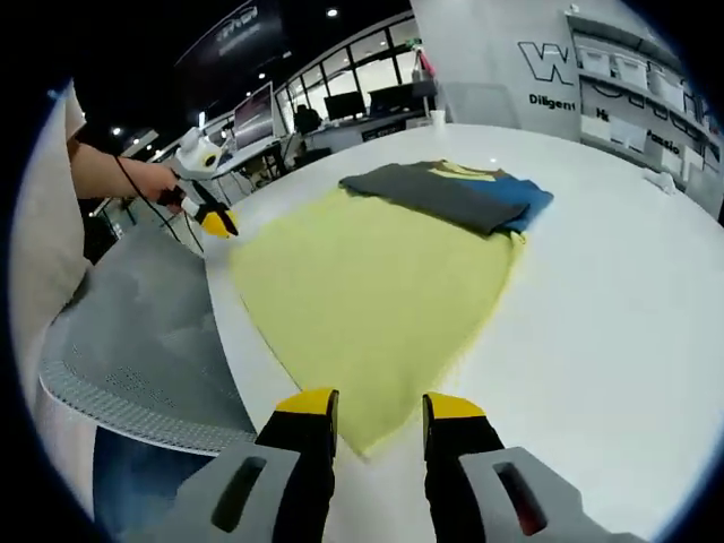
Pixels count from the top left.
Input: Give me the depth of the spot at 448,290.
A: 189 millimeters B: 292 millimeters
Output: A
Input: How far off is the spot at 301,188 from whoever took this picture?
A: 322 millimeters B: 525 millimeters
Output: B
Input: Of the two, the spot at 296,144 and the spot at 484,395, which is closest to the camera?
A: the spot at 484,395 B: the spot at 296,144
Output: A
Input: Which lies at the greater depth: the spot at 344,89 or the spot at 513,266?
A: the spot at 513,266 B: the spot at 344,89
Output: B
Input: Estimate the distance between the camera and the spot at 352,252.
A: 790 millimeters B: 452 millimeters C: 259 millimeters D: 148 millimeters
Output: C
